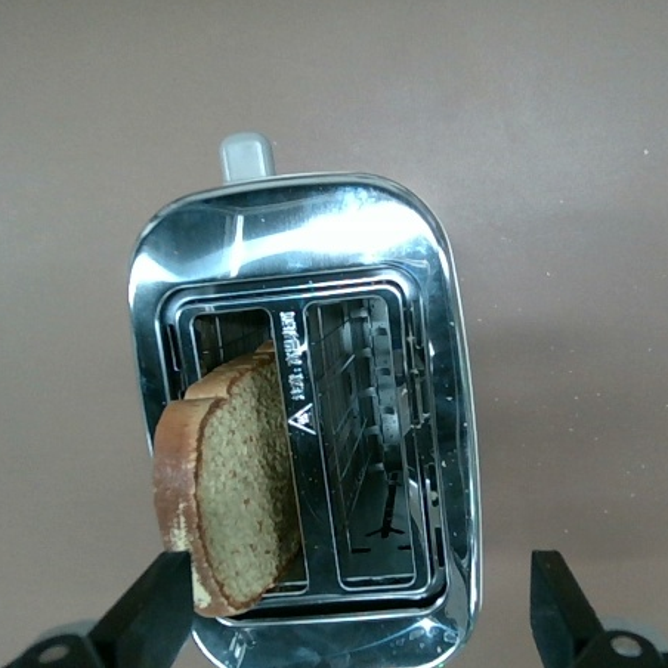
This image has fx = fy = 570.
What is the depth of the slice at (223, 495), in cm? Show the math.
Actual size ≈ 10.5 cm
Edges: (208, 372), (239, 612)
Size in pixels = sqrt((239 - 208)^2 + (612 - 372)^2) = 242 px
Distance from the camera = focal length * actual size / size in pixels = 570 * 10.5 / 242 = 24.7 cm
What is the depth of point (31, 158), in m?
0.431
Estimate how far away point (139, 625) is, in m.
0.120
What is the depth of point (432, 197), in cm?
42.2
